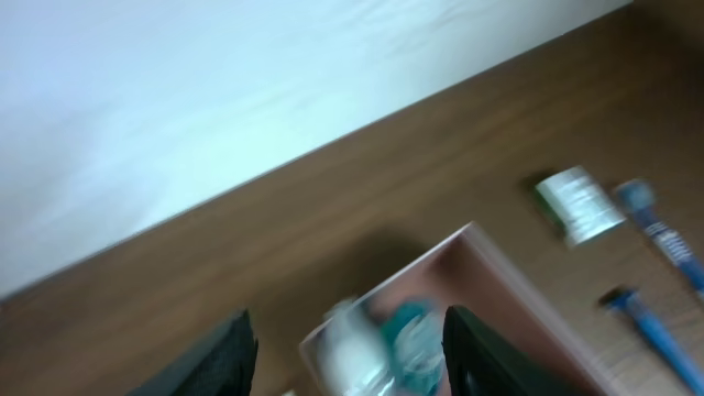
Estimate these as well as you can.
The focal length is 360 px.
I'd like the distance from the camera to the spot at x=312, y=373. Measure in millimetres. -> 388mm.
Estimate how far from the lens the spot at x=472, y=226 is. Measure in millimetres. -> 457mm.
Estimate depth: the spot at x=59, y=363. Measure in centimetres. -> 40.8cm.
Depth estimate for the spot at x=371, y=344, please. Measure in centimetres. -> 27.9cm.
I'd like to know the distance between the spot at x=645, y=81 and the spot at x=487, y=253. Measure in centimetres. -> 44.5cm.
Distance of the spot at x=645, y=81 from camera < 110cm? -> Yes.
